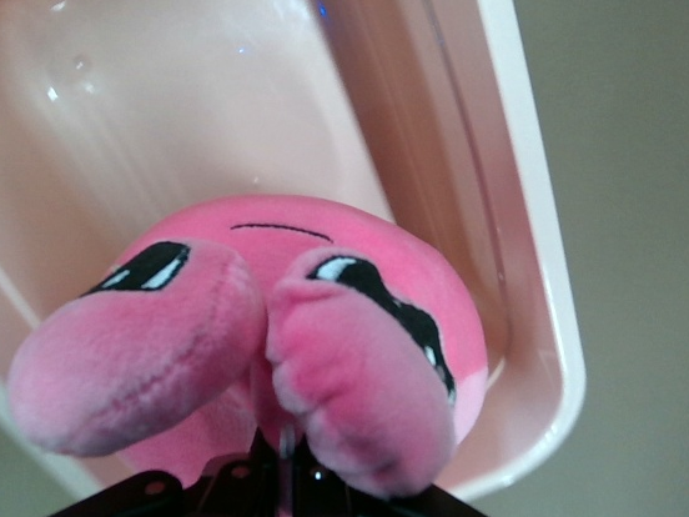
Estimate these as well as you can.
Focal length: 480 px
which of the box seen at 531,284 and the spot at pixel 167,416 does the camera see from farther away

The box seen at 531,284.

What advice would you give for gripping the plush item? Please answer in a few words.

Squeeze its soft fabric gently.

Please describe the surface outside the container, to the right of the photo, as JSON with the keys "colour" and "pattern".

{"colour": "grey", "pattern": "plain"}

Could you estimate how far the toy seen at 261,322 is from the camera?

11.8cm.

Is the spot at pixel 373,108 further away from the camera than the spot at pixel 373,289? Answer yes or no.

Yes.

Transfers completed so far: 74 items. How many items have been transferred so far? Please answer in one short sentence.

So far, 74 items have been transferred.

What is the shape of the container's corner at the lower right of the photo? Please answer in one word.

Rounded

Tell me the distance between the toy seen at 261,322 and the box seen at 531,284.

14.2cm.

